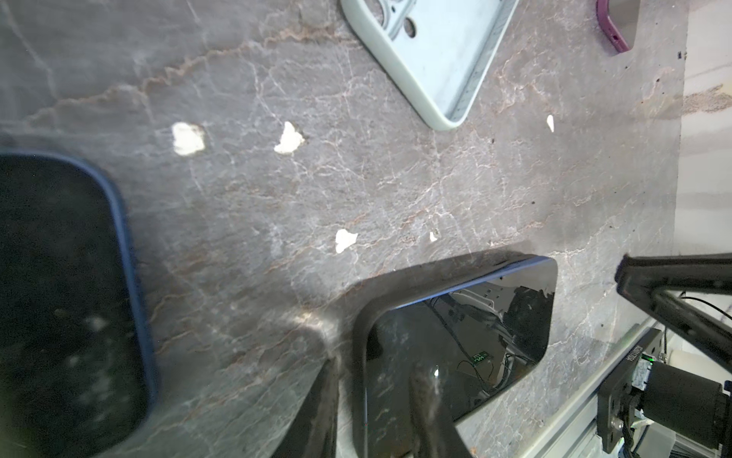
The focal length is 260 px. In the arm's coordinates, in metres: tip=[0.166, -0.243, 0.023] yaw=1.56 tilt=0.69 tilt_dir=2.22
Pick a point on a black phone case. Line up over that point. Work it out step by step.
Black phone case: pixel (359, 348)
Where the gripper would land: (362, 363)
Gap right in the picture ~ 0.000 m
Gap up in the picture ~ 0.005 m
Picture right, in the arm's axes = (cos(yaw), sin(yaw)) = (cos(1.56), sin(1.56)) = (0.011, 1.000)
Picture up, in the arm's axes = (-sin(yaw), cos(yaw)) = (-1.000, 0.011)
Move = gap right * picture right + gap up * picture up = 0.000 * (0.011, 1.000) + 0.005 * (-1.000, 0.011) = (-0.005, 0.000) m
New position = tip + move = (0.166, -0.243) + (-0.005, 0.000) = (0.161, -0.243) m
Length of the move = sqrt((-0.005)**2 + 0.000**2) = 0.005 m
Lined up before moving (within 0.02 m)? 0.005 < 0.02, so yes
